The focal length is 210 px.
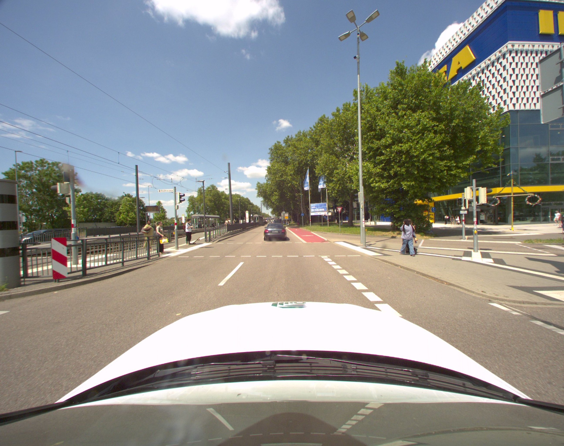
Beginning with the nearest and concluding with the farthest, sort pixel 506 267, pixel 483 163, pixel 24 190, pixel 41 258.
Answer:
pixel 41 258 < pixel 506 267 < pixel 483 163 < pixel 24 190

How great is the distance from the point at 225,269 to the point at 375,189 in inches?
724

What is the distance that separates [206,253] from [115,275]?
4.41 metres

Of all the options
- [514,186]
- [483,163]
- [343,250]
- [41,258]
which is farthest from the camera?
[514,186]

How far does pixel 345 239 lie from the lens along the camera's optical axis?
16104mm

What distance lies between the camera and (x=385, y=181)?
66.5ft

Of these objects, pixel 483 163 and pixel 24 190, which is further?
pixel 24 190

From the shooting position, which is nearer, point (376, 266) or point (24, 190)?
point (376, 266)

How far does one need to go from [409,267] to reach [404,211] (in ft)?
52.7

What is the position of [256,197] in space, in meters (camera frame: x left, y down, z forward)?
(9.45, -7.77, 67.55)

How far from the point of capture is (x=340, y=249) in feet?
36.9

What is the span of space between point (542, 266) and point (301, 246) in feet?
31.5

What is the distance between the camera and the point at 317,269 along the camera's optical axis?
6594 mm

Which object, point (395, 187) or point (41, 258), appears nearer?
point (41, 258)

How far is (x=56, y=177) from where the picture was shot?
163ft

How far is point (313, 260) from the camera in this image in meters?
8.30

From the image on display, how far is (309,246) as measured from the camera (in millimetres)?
12853

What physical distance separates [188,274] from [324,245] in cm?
892

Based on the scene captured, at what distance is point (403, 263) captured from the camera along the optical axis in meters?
7.09

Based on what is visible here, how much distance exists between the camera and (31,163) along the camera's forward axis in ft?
143

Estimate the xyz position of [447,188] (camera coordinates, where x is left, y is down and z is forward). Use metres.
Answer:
(-15.10, -3.02, 19.72)

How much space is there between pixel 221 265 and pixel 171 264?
6.19 ft

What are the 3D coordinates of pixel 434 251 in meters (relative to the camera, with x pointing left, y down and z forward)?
(-7.38, 1.44, 10.49)
